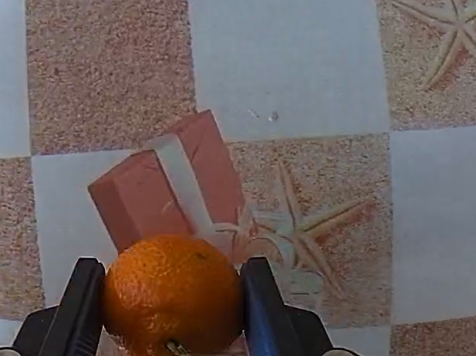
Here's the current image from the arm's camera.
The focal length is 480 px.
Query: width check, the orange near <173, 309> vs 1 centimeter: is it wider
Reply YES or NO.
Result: YES.
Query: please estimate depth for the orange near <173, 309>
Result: 9.4 centimeters.
